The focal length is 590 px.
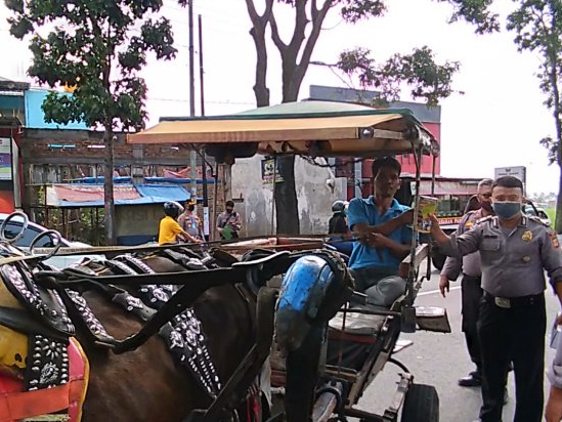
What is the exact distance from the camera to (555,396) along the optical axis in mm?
2242

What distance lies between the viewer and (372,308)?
3497 millimetres

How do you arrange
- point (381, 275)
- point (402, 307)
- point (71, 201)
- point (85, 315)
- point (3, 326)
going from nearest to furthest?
1. point (3, 326)
2. point (85, 315)
3. point (402, 307)
4. point (381, 275)
5. point (71, 201)

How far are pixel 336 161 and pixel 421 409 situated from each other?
2.44m

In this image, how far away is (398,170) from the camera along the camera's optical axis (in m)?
4.28

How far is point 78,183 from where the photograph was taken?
17818mm

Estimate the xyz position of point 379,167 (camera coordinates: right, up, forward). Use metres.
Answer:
(0.71, 0.31, 4.24)

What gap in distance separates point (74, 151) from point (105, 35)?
24.2ft

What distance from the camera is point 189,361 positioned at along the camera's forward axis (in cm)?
197

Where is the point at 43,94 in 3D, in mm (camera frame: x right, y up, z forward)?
(-12594, 6153, 31643)

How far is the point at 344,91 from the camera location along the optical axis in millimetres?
25137

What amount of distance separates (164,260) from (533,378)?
2.74 m

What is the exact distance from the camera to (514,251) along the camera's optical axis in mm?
3972

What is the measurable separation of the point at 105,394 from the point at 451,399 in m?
3.79

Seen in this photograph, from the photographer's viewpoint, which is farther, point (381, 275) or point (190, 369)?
point (381, 275)

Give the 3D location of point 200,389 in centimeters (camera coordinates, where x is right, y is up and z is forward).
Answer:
(-27, -60, 197)

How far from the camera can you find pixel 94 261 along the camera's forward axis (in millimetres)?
2307

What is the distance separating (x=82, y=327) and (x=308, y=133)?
1978mm

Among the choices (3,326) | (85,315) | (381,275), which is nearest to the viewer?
(3,326)

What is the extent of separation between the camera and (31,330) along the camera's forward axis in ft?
5.12

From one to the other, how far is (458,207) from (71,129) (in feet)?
47.8

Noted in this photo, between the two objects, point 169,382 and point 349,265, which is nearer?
point 169,382

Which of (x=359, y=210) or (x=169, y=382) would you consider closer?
(x=169, y=382)
